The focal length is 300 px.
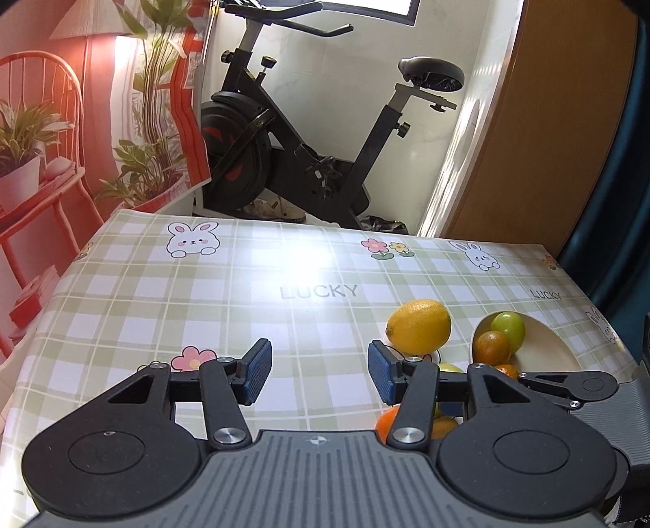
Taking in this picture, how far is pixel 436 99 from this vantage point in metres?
0.758

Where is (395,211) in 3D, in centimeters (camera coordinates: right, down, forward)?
(33.8, -28.1, 130.3)

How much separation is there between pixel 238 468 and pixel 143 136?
985 mm

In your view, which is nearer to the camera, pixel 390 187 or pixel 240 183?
pixel 240 183

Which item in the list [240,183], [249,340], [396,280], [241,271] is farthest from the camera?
[240,183]

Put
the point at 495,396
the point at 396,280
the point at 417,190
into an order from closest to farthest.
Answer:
the point at 495,396
the point at 396,280
the point at 417,190

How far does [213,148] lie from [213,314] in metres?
0.983

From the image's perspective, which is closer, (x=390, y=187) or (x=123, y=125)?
(x=123, y=125)

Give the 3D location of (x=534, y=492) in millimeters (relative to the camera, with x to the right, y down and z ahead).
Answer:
(39, 40, 34)

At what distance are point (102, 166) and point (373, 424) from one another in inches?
33.82

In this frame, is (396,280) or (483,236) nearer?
(396,280)

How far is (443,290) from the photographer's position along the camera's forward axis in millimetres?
380

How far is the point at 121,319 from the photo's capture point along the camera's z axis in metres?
0.250

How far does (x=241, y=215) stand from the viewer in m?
1.234

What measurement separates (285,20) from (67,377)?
1.246 meters

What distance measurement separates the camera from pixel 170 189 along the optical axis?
89.0 centimetres

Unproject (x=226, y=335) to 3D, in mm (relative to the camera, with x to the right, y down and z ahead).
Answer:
(-85, 56, 267)

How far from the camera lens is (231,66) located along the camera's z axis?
33.98 inches

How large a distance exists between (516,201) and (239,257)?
0.604 m

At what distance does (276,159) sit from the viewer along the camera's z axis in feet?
3.485

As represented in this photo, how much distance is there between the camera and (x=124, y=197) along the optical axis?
0.722 meters

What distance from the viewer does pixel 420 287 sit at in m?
0.375

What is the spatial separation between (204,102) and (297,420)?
1173 mm
